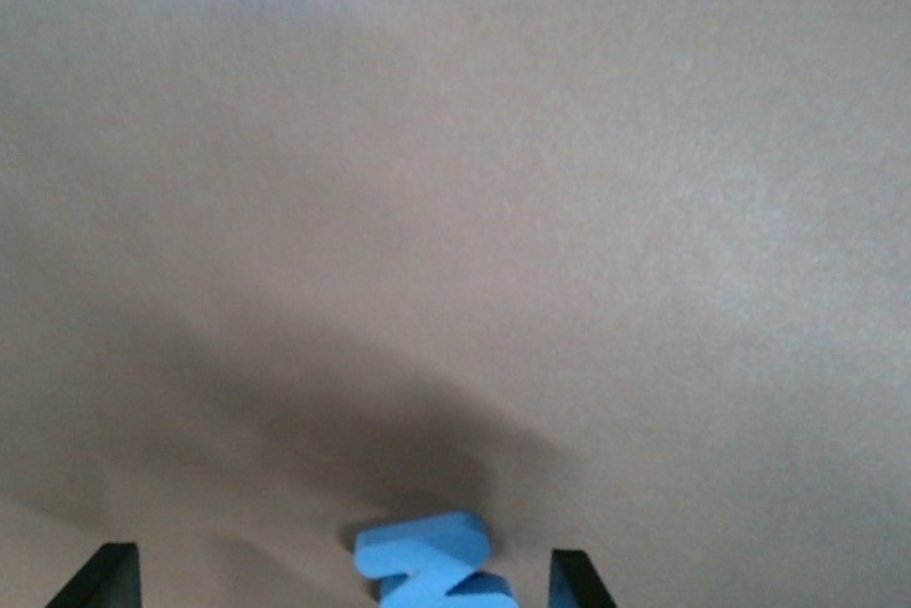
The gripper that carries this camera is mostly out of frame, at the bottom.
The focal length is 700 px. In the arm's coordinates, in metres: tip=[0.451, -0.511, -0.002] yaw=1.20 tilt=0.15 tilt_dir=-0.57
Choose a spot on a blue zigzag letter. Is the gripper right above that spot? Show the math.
Blue zigzag letter: at (437, 590)
Where the gripper would land: (349, 564)
Error right in the image ≈ 0.021 m
Error up in the image ≈ -0.002 m
Image right, in the arm's axes = (cos(yaw), sin(yaw)) = (cos(1.20), sin(1.20)) = (0.362, 0.932)
Image up, in the arm's axes = (-sin(yaw), cos(yaw)) = (-0.932, 0.362)
Move = error right × image right + error up × image up = 0.021 × (0.362, 0.932) + (-0.002) × (-0.932, 0.362) = (0.009, 0.019) m
New position = tip + move = (0.451, -0.511) + (0.009, 0.019) = (0.460, -0.492) m
Length of the move = √(0.009² + 0.019²) = 0.021 m
Lined up (within 0.02 m)? 0.021 ≥ 0.02, so no
